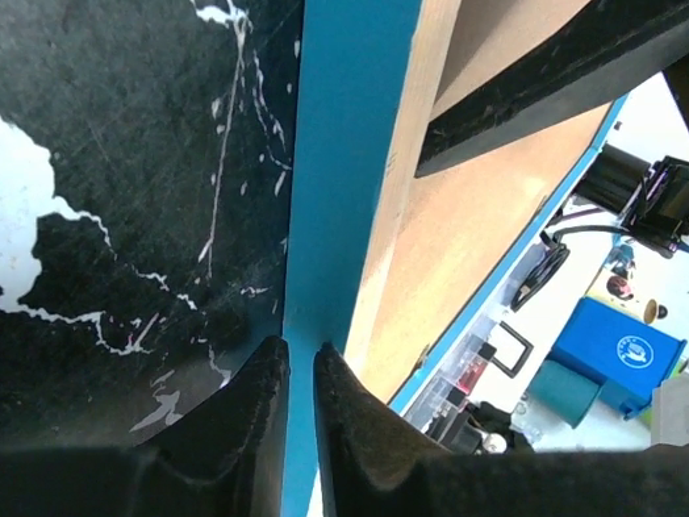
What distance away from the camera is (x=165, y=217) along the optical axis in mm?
89

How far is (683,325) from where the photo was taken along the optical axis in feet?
9.719

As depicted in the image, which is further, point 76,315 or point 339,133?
point 339,133

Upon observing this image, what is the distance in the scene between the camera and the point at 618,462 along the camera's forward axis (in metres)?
0.034

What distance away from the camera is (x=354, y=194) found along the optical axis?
11.0 centimetres

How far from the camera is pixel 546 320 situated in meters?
2.777

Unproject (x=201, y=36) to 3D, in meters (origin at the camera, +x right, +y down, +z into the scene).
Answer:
(-0.019, -0.030, 0.076)

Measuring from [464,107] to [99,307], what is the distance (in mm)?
75

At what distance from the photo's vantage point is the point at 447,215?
216 mm

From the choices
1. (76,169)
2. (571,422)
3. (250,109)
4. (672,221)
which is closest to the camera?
(76,169)

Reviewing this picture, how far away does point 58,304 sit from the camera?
78 millimetres

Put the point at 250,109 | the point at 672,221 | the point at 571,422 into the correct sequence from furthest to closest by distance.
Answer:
the point at 571,422 → the point at 672,221 → the point at 250,109

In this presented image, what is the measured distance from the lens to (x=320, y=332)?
5.65 inches

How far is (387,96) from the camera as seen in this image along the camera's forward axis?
9.3 centimetres

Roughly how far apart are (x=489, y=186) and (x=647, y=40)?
0.521ft

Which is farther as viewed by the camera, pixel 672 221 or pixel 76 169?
pixel 672 221

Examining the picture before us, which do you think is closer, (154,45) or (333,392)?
(154,45)

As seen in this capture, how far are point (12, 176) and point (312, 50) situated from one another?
5.2 cm

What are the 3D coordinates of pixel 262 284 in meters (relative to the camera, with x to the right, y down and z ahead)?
(-0.019, 0.006, 0.131)

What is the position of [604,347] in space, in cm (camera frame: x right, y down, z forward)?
(124.2, 43.1, 278.8)

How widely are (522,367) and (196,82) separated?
8.942ft

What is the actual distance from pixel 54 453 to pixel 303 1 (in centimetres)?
7.9
